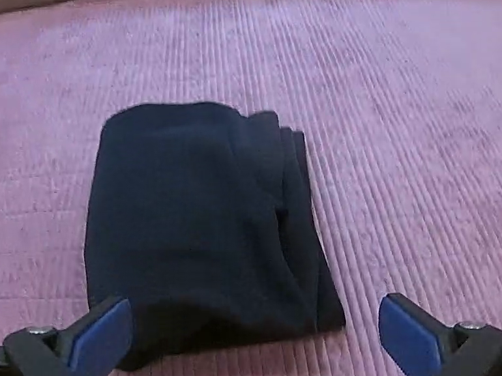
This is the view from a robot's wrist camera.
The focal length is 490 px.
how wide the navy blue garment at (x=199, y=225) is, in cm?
about 27.3 centimetres
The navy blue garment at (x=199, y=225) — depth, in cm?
about 53.5 centimetres
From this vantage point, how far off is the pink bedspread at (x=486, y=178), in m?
about 0.637 metres
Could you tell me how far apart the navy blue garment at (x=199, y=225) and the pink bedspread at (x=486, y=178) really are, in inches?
about 16.0 inches
